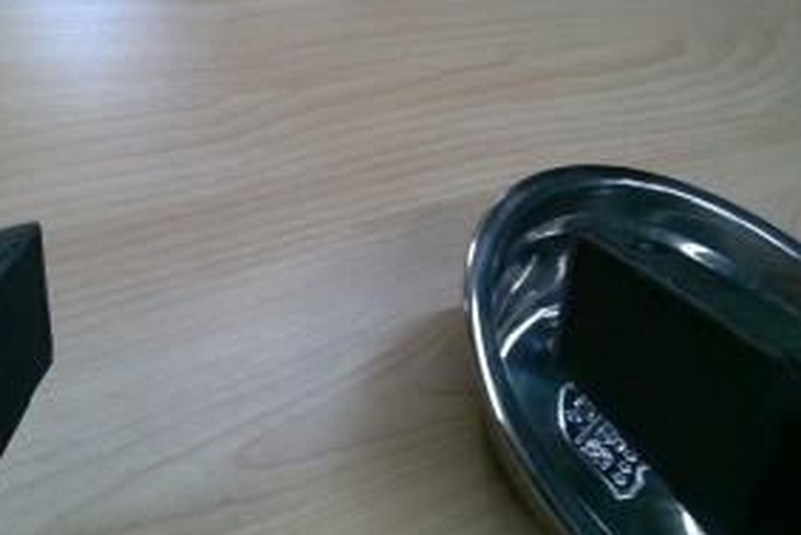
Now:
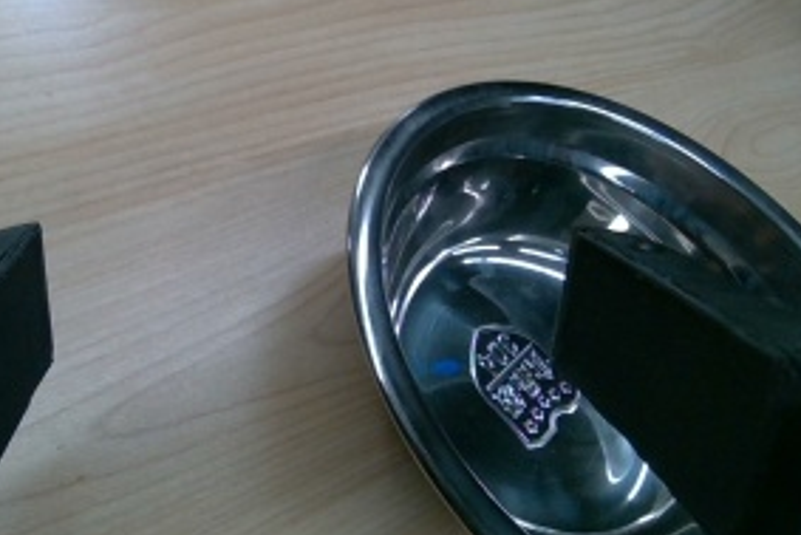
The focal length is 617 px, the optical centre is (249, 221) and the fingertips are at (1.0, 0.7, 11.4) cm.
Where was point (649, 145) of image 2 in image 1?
[723, 224]
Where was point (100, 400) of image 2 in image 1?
[239, 435]
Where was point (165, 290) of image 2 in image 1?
[288, 340]
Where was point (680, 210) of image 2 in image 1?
[755, 284]
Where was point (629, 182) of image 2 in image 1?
[707, 258]
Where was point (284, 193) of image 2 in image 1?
[385, 258]
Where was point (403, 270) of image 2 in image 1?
[498, 328]
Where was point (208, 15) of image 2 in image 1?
[309, 97]
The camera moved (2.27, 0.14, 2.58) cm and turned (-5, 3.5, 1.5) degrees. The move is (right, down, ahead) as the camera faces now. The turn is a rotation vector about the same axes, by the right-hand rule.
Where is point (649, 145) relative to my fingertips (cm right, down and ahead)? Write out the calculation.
Match in image 1: (723, 224)
Lens distortion: small
Corrected for the turn = (723, 224) rotated by (5, -3.5, -1.5) degrees = (667, 160)
Disparity in x = 667 − 649 = 18 px
Pixels from centre = 667 − 249 = 418 px
Depth = (focal length × move right − pixels from centre × move ahead) ÷ disparity = (617 × 2.27 − 418 × 2.58) ÷ 18 = (1400.59 − 1078.44) ÷ 18 = 322.15 ÷ 18 = 17.9 cm
Right of the camera ≈ 11.8 cm
Down from the camera ≈ -2.2 cm
From the fingertips = (right, down, depth) − fingertips = (11.8, -2.2, 17.9) − (1.0, 0.7, 11.4) = (10.8, -2.9, 6.5) cm
If I closed now, would that point be between the fingertips? no
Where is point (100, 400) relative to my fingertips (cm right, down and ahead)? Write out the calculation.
Match in image 1: (239, 435)
Lens distortion: small
Corrected for the turn = (239, 435) rotated by (5, -3.5, -1.5) degrees = (207, 377)
Disparity in x = 207 − 100 = 107 px
Pixels from centre = 207 − 249 = -42 px
Depth = (focal length × move right − pixels from centre × move ahead) ÷ disparity = (617 × 2.27 − (-42) × 2.58) ÷ 107 = (1400.59 − (-108.36)) ÷ 107 = 1508.95 ÷ 107 = 14.1 cm
Right of the camera = (x − centre x) × depth ÷ focal length = (100 − 249) × 14.1 ÷ 617 = -3.4 cm
Down from the camera = (y − centre y) × depth ÷ focal length = (400 − 221) × 14.1 ÷ 617 = 4.1 cm
From the fingertips = (right, down, depth) − fingertips = (-3.4, 4.1, 14.1) − (1.0, 0.7, 11.4) = (-4.4, 3.4, 2.7) cm
If I closed now, would that point be between the fingertips? no
